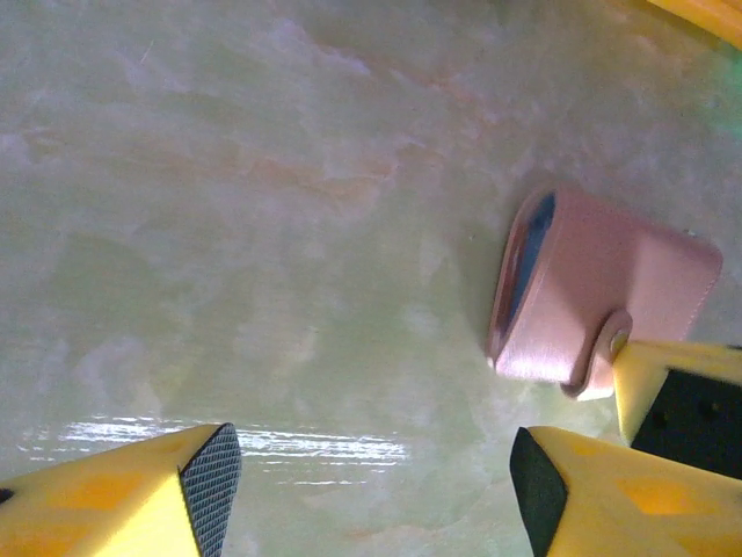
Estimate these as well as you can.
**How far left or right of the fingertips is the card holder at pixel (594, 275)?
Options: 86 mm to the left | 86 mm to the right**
86 mm to the right

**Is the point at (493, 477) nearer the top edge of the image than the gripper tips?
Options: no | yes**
no

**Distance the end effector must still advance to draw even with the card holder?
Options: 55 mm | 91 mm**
91 mm

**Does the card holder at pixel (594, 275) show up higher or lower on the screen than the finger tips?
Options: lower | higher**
higher

